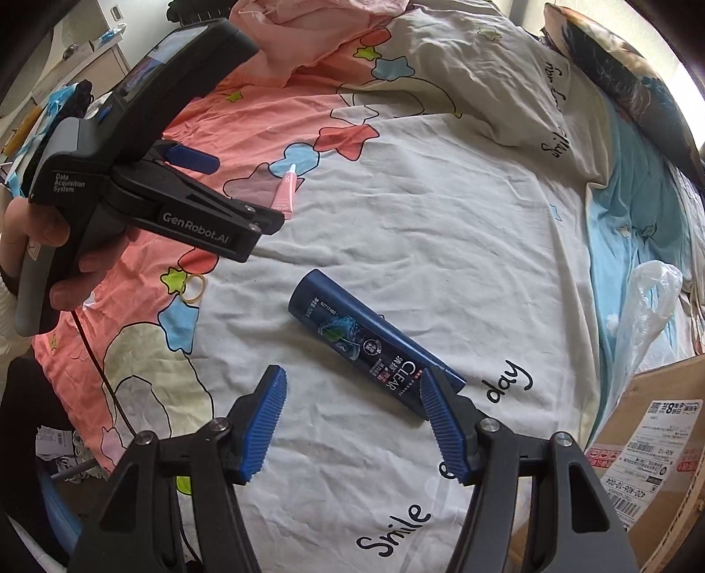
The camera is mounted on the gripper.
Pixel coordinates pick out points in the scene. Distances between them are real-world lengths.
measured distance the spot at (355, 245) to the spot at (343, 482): 0.200 m
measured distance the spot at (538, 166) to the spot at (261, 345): 0.399 m
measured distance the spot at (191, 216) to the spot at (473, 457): 0.142 m
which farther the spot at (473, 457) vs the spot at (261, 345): the spot at (261, 345)
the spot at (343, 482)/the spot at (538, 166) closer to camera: the spot at (343, 482)
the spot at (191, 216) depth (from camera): 0.101 m
